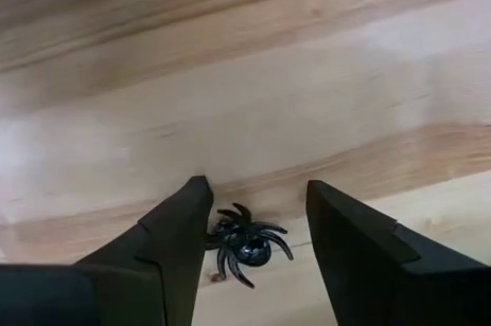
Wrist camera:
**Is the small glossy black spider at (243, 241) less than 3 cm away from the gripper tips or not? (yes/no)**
Yes.

